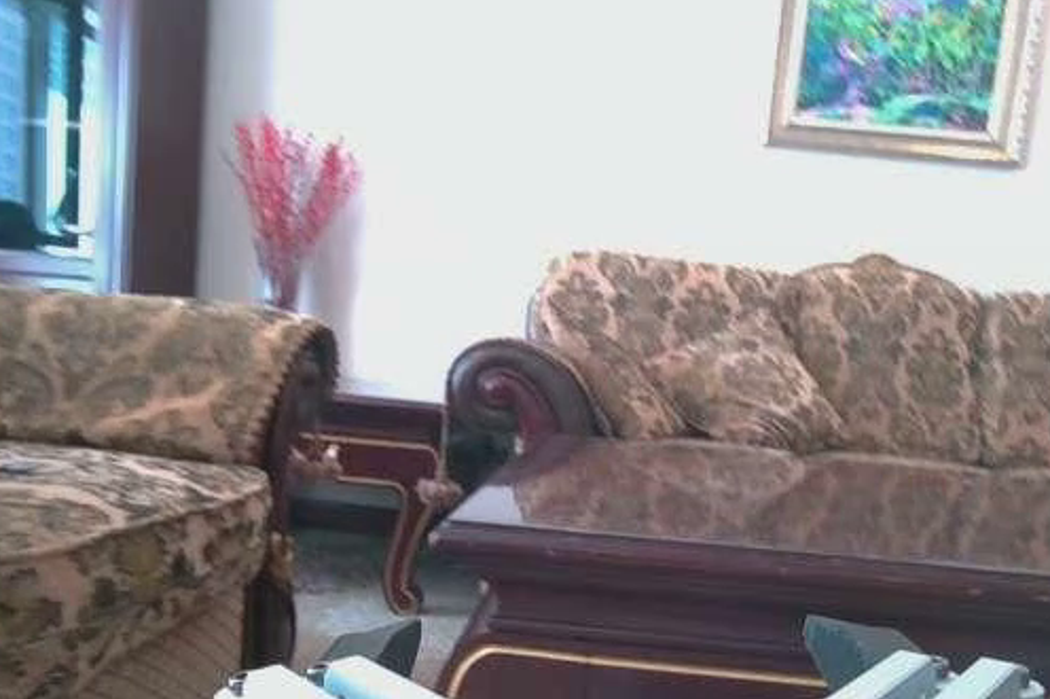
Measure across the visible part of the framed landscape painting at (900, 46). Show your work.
Actual size ≈ 78.4 cm
Endpoints: (779, 37), (1040, 58)
Apparent size = √((1040 − 779)² + (58 − 37)²) = 262 px
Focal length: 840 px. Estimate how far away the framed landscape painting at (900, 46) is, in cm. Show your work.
Distance = focal length × actual size / apparent size = 840 × 78.4 / 262 = 251.4 cm
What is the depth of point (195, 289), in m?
2.612
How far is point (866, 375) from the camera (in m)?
2.281
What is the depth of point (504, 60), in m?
2.556
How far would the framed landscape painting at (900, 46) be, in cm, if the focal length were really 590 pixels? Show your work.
Distance = focal length × actual size / apparent size = 590 × 78.4 / 262 = 176.5 cm
